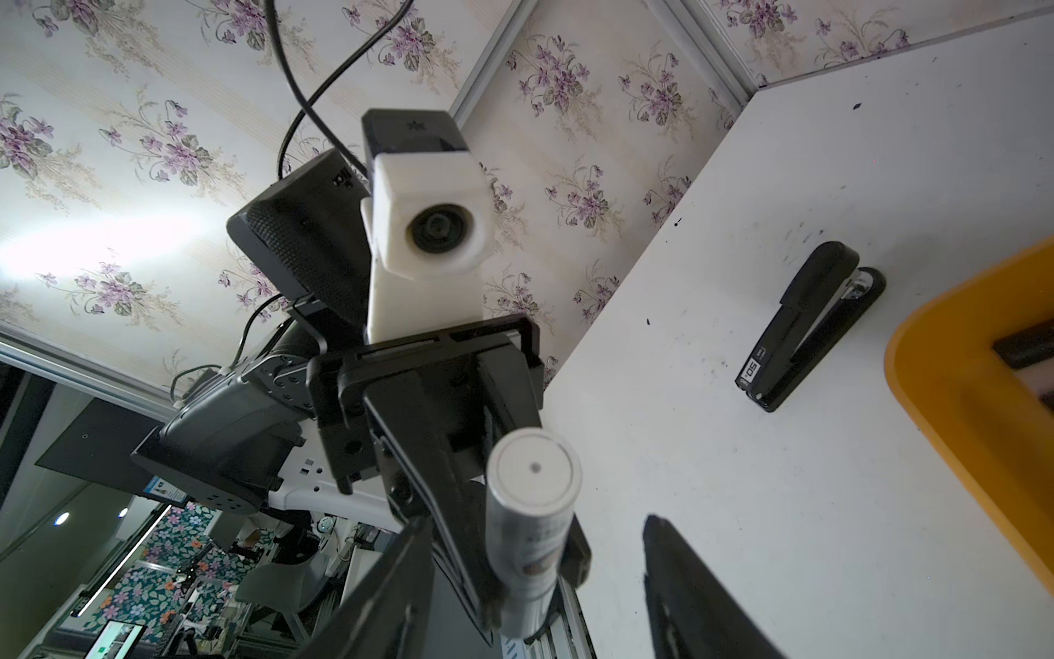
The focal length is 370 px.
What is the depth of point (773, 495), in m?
0.320
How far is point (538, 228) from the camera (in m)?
0.706
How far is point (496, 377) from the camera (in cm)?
14.5
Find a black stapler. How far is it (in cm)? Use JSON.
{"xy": [832, 291], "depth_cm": 32.5}
